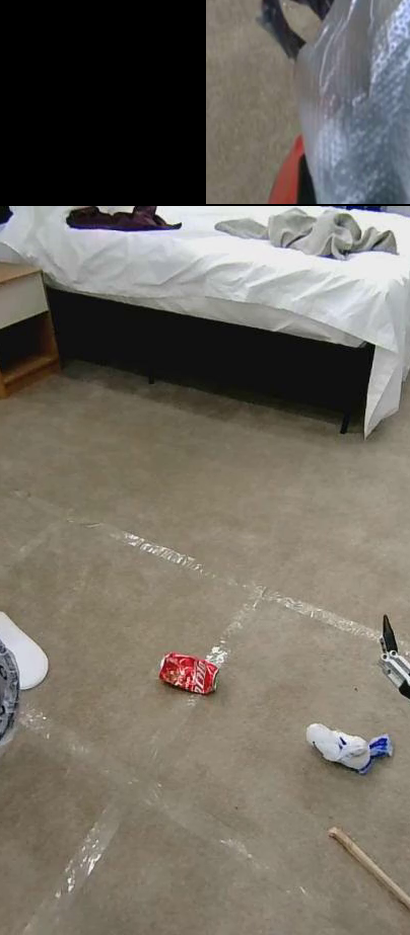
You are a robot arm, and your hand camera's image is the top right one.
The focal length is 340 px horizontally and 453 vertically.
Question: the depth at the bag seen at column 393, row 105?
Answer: 9.2 centimetres

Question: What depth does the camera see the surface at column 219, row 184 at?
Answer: 50.6 centimetres

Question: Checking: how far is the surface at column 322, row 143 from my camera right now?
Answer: 10.0 centimetres

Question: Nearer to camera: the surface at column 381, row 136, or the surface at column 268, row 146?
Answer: the surface at column 381, row 136

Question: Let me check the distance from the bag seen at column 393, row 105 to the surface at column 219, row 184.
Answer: 45.3 centimetres

